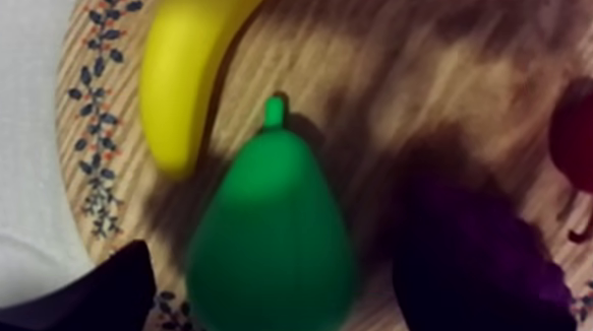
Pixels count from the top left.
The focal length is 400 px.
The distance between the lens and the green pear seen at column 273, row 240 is 11.5 cm.
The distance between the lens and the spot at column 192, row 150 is 14.7 cm.
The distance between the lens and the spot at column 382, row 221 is 16.1 cm.
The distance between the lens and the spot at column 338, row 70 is 14.9 cm.
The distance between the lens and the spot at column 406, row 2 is 14.1 cm.
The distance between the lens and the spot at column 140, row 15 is 14.5 cm.
